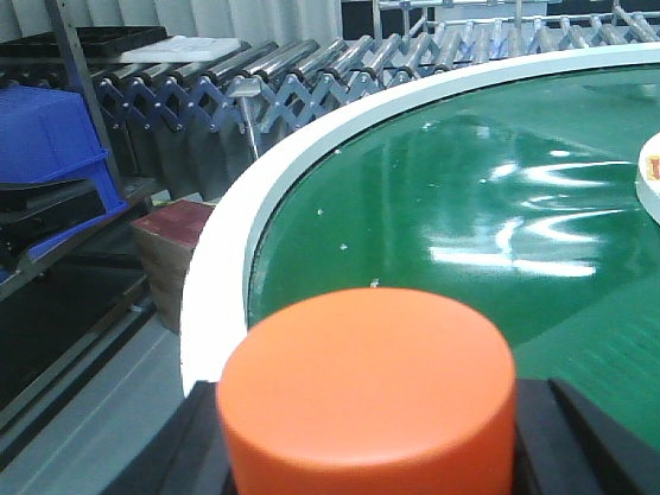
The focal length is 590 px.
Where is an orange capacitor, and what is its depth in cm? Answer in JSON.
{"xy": [367, 414], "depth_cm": 8.2}
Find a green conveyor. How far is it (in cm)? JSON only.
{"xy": [511, 239], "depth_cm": 71.8}
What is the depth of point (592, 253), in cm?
67.4
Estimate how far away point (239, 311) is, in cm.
54.1
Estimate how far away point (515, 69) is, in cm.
131.9
